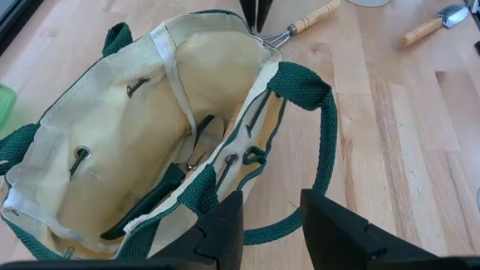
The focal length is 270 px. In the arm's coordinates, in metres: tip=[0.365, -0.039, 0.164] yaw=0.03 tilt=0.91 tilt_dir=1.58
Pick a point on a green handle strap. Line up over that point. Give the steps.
Green handle strap: pixel (296, 83)
Spot straight below the gripper: (258, 242)
Offset right in the picture ~ 0.025 m
Offset up in the picture ~ 0.091 m
Picture right, in the arm's axes = (cos(yaw), sin(yaw)) = (cos(0.03), sin(0.03)) = (1.000, 0.030)
Picture up, in the arm's axes = (-sin(yaw), cos(yaw)) = (-0.030, 1.000)
Move = offset right * picture right + offset up * picture up = 0.025 * (1.000, 0.030) + 0.091 * (-0.030, 1.000) = (0.022, 0.092) m
New position = tip + move = (0.365, -0.039) + (0.022, 0.092) = (0.387, 0.053) m
Distance to move = sqrt(0.022**2 + 0.092**2) = 0.095 m
Lined up to begin with (within 0.02 m)? 0.095 >= 0.02, so no
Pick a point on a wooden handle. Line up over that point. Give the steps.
Wooden handle: pixel (431, 25)
Spot straight below the gripper: (258, 242)
Offset right in the picture ~ 0.273 m
Offset up in the picture ~ 0.331 m
Picture right, in the arm's axes = (cos(yaw), sin(yaw)) = (cos(0.03), sin(0.03)) = (1.000, 0.030)
Picture up, in the arm's axes = (-sin(yaw), cos(yaw)) = (-0.030, 1.000)
Move = offset right * picture right + offset up * picture up = 0.273 * (1.000, 0.030) + 0.331 * (-0.030, 1.000) = (0.263, 0.339) m
New position = tip + move = (0.365, -0.039) + (0.263, 0.339) = (0.628, 0.300) m
Distance to move = sqrt(0.263**2 + 0.339**2) = 0.429 m
Lined up to begin with (within 0.02 m)? 0.429 >= 0.02, so no
